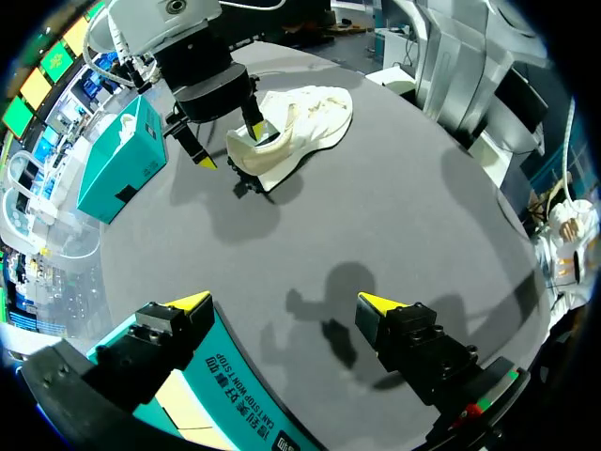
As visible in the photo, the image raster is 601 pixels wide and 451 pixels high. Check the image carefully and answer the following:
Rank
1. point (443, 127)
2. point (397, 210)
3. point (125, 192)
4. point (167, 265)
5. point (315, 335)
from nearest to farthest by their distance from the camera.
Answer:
point (315, 335) → point (397, 210) → point (167, 265) → point (125, 192) → point (443, 127)

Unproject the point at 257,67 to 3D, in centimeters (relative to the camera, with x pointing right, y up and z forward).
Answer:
(-13.3, 58.0, 55.2)

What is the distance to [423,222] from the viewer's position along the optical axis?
0.920 feet

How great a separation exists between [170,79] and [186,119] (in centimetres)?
6.0

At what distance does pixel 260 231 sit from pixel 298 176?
0.390 feet

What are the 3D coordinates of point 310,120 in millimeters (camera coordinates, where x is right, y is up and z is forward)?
(27, 174, 300)

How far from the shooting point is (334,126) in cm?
32.9

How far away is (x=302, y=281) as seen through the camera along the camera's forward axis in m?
0.29

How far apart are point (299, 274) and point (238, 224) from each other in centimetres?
13.8

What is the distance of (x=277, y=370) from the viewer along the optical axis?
24.3 cm

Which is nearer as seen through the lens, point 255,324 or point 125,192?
point 255,324

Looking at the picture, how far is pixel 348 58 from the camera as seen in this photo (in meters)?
1.61

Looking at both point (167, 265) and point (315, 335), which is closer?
point (315, 335)

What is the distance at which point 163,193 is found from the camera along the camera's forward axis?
0.41 m

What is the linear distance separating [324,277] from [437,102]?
745 millimetres

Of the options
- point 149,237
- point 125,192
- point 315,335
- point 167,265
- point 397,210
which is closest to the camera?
point 315,335

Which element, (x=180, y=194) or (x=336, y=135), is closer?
(x=336, y=135)

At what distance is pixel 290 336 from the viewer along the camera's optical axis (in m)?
0.26

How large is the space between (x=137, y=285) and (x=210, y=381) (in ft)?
1.04

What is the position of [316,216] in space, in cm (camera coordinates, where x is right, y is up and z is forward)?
(3.7, 1.3, 31.7)

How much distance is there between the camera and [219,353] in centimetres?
21.6

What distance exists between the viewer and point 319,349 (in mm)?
246

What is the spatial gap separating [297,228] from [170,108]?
0.73 metres
